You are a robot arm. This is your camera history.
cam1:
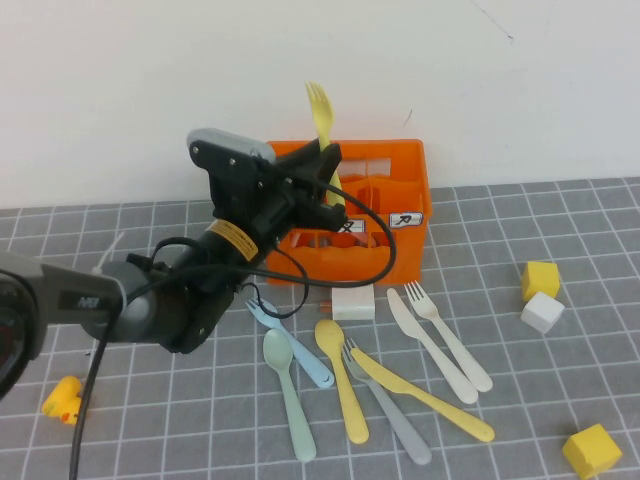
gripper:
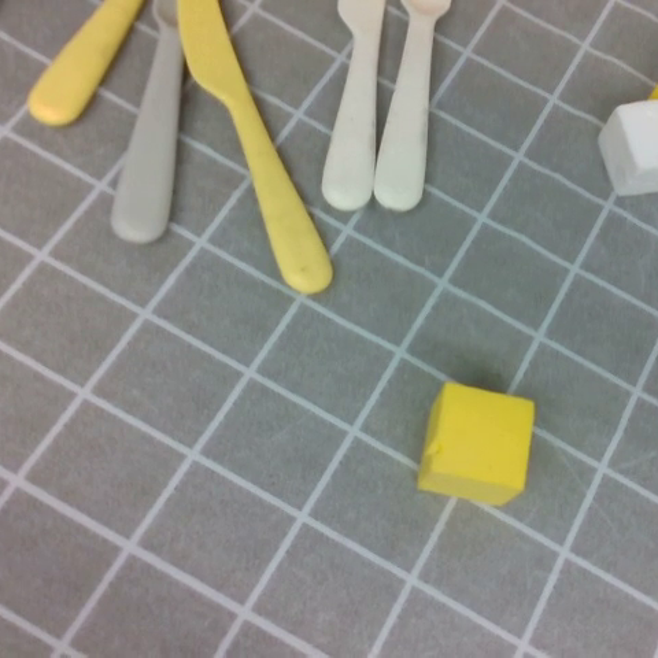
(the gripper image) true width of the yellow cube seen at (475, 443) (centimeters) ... 4.0
